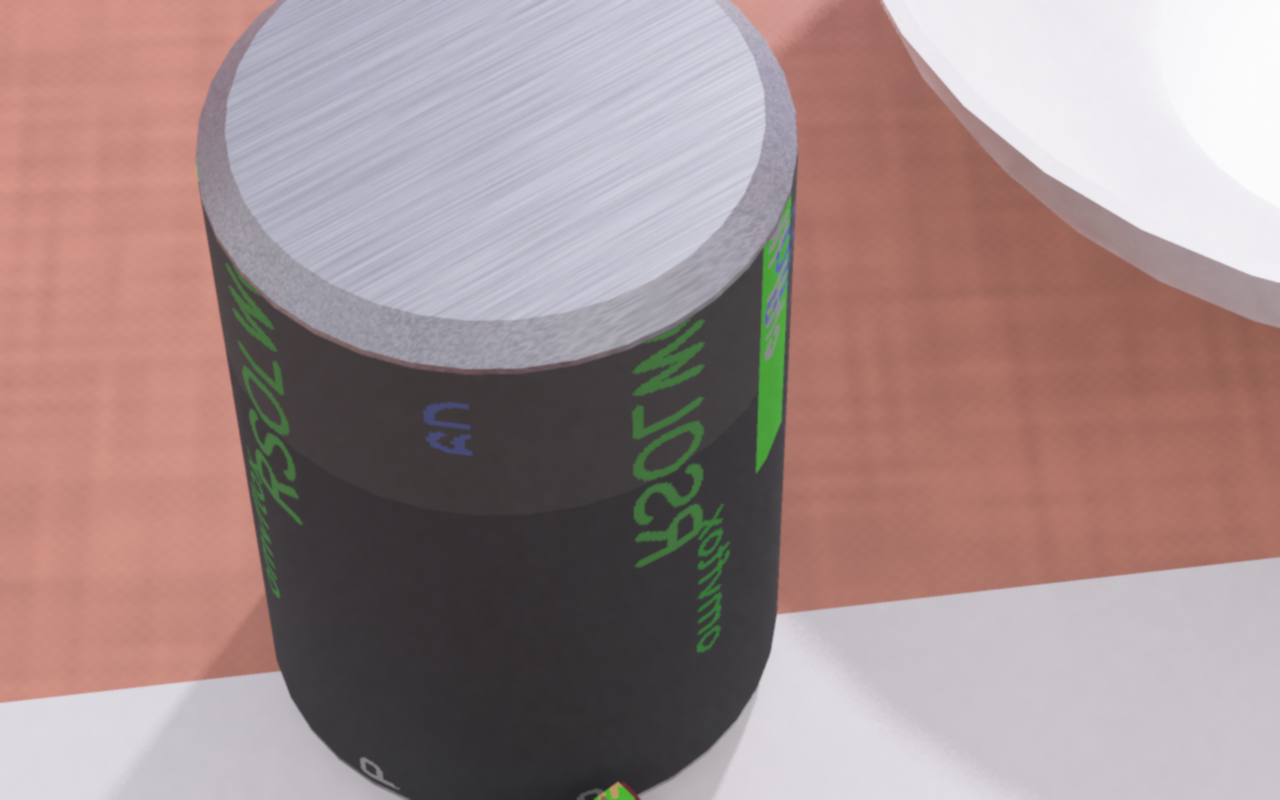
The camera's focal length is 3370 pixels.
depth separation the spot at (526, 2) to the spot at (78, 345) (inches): 4.3
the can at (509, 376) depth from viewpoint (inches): 15.5
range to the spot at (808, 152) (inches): 21.9
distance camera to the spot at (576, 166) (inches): 16.0
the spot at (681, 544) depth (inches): 17.0
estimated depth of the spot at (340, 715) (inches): 18.4
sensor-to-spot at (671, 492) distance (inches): 16.6
